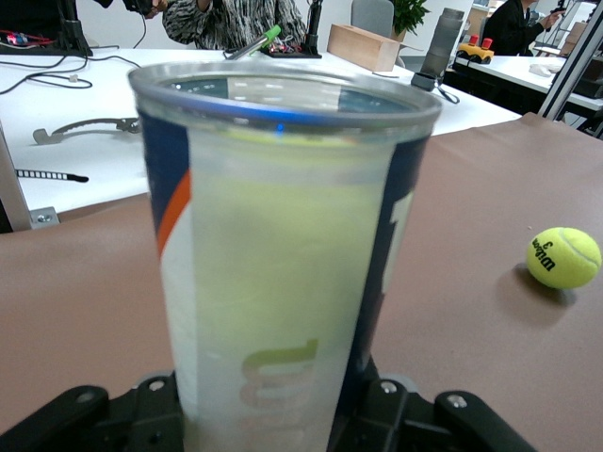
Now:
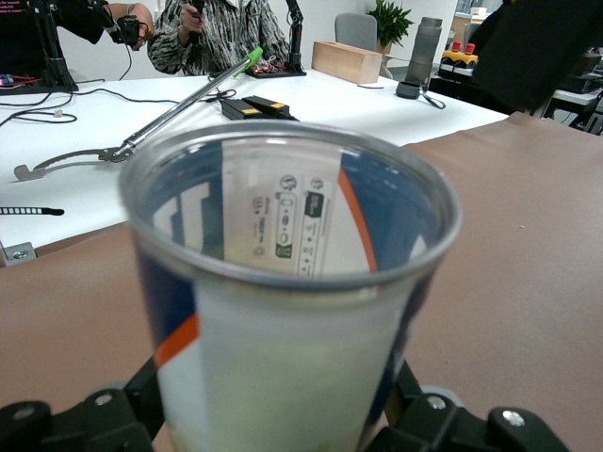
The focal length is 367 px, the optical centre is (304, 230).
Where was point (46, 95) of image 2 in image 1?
[61, 58]
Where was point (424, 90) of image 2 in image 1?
[439, 83]
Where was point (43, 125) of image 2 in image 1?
[59, 89]
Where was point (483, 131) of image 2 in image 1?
[496, 129]
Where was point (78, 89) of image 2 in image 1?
[93, 55]
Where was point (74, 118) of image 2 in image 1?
[90, 84]
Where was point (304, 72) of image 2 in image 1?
[320, 55]
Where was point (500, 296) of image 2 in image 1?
[506, 292]
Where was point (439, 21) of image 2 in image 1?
[461, 13]
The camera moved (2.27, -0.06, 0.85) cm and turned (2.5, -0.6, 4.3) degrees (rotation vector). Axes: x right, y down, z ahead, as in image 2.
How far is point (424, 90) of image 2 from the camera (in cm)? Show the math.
Match in image 1: (439, 83)
Lens distortion: small
Without the rotation = (439, 83) rotated by (-2.5, 0.6, -4.3) degrees = (430, 91)
Disparity in x = 430 - 424 = 6 px, too small to triangulate
Estimated depth: about 113.9 cm
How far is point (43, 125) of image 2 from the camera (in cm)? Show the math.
Match in image 1: (59, 89)
Lens distortion: small
Without the rotation = (59, 89) rotated by (-2.5, 0.6, -4.3) degrees = (59, 126)
Disparity in x = 59 - 43 = 16 px
Pixels from centre = 59 - 304 = -245 px
Depth = (focal length * move right - pixels from centre * move ahead) / disparity = (367 * 2.27 - (-245) * 0.85) / 16 = (833.09 - (-208.25)) / 16 = 1041.34 / 16 = 65.1 cm
